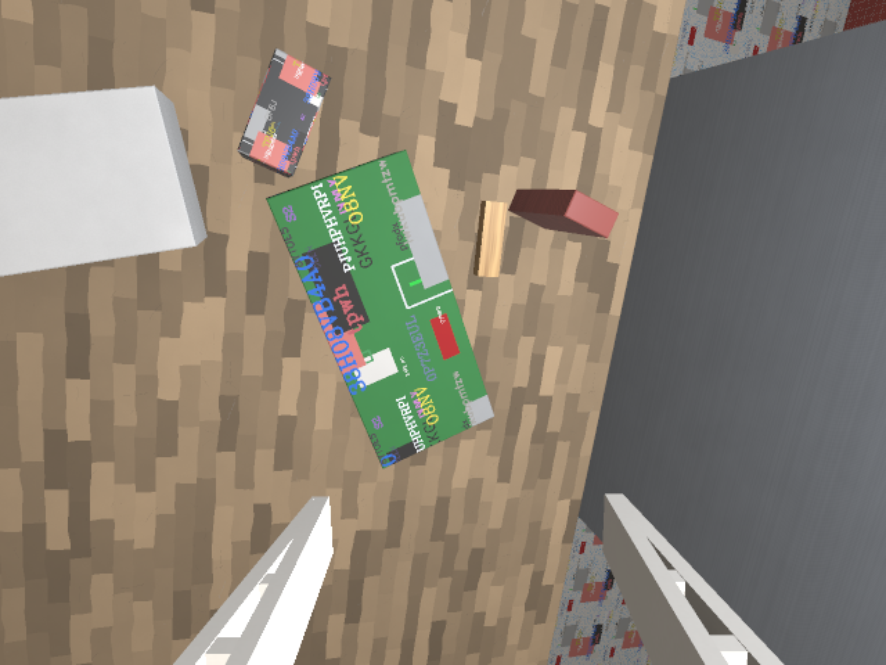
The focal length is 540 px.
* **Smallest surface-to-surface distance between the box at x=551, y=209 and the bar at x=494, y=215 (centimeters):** 0.6 cm
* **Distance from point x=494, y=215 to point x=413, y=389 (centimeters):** 16.4 cm
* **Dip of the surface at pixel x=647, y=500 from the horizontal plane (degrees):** 90 deg
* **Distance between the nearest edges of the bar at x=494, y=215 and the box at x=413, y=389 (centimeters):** 3.3 cm
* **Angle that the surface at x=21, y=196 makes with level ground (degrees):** 0 deg
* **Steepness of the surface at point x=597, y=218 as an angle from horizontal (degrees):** 0 deg
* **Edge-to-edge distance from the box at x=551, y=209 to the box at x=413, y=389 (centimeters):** 8.1 cm
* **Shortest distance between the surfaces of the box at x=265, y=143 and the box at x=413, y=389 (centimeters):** 0.8 cm
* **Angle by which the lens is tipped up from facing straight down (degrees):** 23 deg
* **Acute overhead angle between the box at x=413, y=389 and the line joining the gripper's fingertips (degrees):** 72 deg
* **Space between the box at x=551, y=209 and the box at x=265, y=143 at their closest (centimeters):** 18.0 cm
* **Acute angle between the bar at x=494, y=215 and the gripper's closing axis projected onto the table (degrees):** 83 deg
